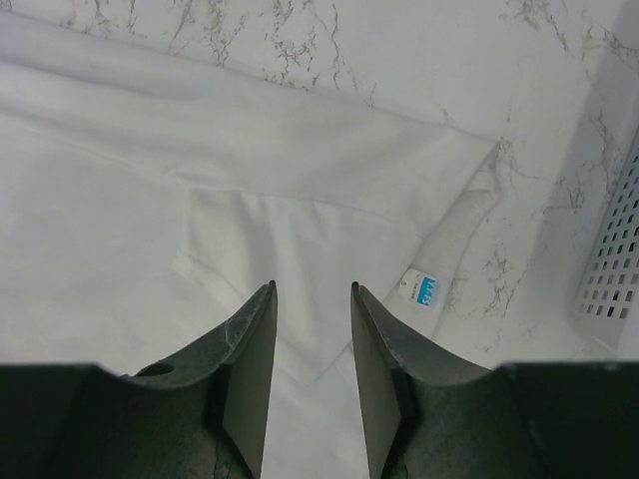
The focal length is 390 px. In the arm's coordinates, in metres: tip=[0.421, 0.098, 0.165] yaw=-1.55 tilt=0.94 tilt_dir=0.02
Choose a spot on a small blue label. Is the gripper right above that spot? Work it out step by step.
Small blue label: at (426, 289)
Spot straight below the gripper: (314, 281)
Error right in the image ≈ 0.085 m
Error up in the image ≈ -0.008 m
Image right, in the arm's axes = (cos(yaw), sin(yaw)) = (cos(-1.55), sin(-1.55)) = (0.021, -1.000)
Image up, in the arm's axes = (-sin(yaw), cos(yaw)) = (1.000, 0.021)
Move = error right · image right + error up · image up = 0.085 · (0.021, -1.000) + (-0.008) · (1.000, 0.021) = (-0.006, -0.085) m
Goal = tip + move = (0.421, 0.098) + (-0.006, -0.085) = (0.415, 0.013) m
Length of the move = √((-0.006)² + (-0.085)²) = 0.085 m
Lined up (within 0.02 m)? 0.085 ≥ 0.02, so no
